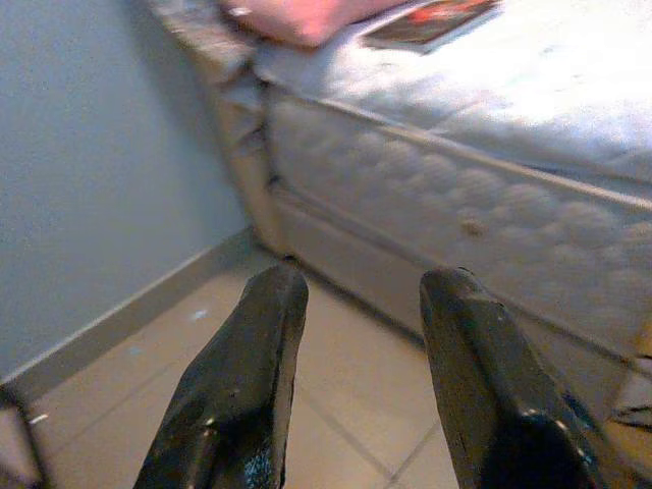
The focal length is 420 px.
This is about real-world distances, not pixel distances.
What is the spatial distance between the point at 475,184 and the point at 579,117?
14.0 cm

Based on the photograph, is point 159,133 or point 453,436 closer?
point 453,436

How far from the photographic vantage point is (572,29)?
1.864 ft

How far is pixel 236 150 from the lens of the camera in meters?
0.96

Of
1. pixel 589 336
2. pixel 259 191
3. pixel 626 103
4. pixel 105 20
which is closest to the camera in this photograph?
pixel 626 103

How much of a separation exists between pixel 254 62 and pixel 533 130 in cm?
56.3

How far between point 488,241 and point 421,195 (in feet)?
0.40

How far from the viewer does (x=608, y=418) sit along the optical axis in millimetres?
600

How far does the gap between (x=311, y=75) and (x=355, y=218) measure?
274mm

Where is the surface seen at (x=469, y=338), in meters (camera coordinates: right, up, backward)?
(0.023, -0.015, -0.069)

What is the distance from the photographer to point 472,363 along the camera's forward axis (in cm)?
6.7

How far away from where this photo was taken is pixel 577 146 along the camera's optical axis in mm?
448

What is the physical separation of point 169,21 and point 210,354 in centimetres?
87.3

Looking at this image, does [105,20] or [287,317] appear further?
[105,20]

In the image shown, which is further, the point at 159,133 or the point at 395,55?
the point at 159,133

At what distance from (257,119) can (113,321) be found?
0.64 m

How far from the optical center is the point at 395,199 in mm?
680

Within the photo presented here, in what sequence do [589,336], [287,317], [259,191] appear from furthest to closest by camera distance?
[259,191], [589,336], [287,317]

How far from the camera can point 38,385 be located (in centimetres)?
101.5

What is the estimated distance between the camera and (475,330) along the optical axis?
7.0cm

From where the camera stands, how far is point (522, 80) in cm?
51.1

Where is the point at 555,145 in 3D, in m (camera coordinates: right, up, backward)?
(0.252, 0.112, -0.462)

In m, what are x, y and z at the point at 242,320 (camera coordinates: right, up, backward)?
(-0.015, -0.013, -0.074)
